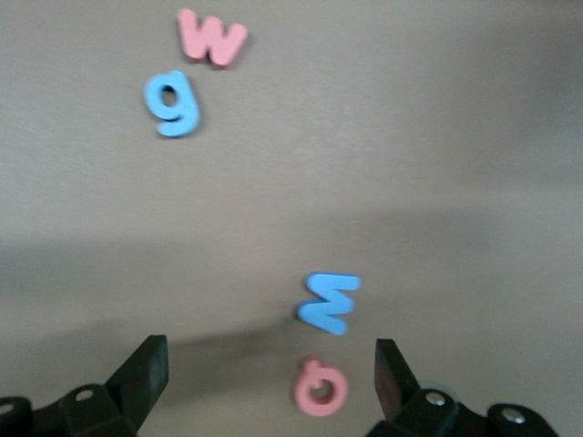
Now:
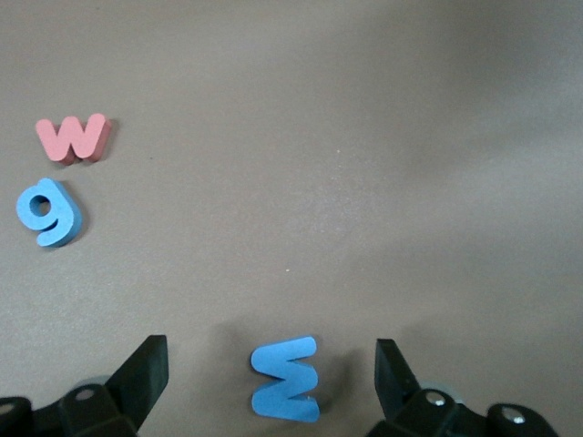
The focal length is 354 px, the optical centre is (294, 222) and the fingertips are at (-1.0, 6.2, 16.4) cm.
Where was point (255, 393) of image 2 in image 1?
[303, 305]
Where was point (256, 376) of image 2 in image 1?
[308, 292]
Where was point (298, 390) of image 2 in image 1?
[336, 311]
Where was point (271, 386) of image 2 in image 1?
[317, 303]
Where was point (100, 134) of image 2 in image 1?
[237, 46]
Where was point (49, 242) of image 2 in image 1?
[168, 133]
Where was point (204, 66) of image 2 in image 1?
[343, 13]
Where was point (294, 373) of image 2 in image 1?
[337, 299]
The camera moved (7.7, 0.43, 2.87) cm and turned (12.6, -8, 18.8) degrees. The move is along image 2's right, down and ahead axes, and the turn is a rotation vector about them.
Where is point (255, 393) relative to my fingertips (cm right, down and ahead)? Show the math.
Same point in image 1: (303, 305)
Lens distortion: small
Without the rotation = (303, 305) rotated by (-12.6, 8, -18.8) degrees = (398, 377)
Parallax in x = 398 − 255 = 143 px
Pixels from centre = 398 − 294 = 104 px
Depth = (focal length × move right − pixels from centre × move ahead) ÷ parallax = (354 × 7.7 − 104 × 2.87) ÷ 143 = (2725.8 − 298.48) ÷ 143 = 2427.32 ÷ 143 = 17.0 cm
Right of the camera = (x − centre x) × depth ÷ focal length = (255 − 294) × 17.0 ÷ 354 = -1.9 cm
Down from the camera = (y − centre y) × depth ÷ focal length = (393 − 222) × 17.0 ÷ 354 = 8.2 cm
From the fingertips = (right, down, depth) − fingertips = (-1.9, 8.2, 17.0) − (-1.0, 6.2, 16.4) = (-0.9, 2.0, 0.6) cm
Between the fingers? no
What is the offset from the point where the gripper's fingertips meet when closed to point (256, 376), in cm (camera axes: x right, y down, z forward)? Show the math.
Same point in image 1: (308, 292)
Lens distortion: small
Without the rotation = (308, 292) rotated by (-12.6, 8, -18.8) degrees = (398, 361)
Parallax in x = 398 − 256 = 142 px
Pixels from centre = 398 − 294 = 104 px
Depth = (focal length × move right − pixels from centre × move ahead) ÷ parallax = (354 × 7.7 − 104 × 2.87) ÷ 142 = (2725.8 − 298.48) ÷ 142 = 2427.32 ÷ 142 = 17.1 cm
Right of the camera = (x − centre x) × depth ÷ focal length = (256 − 294) × 17.1 ÷ 354 = -1.8 cm
Down from the camera = (y − centre y) × depth ÷ focal length = (376 − 222) × 17.1 ÷ 354 = 7.4 cm
From the fingertips = (right, down, depth) − fingertips = (-1.8, 7.4, 17.1) − (-1.0, 6.2, 16.4) = (-0.8, 1.2, 0.7) cm
Between the fingers? maybe
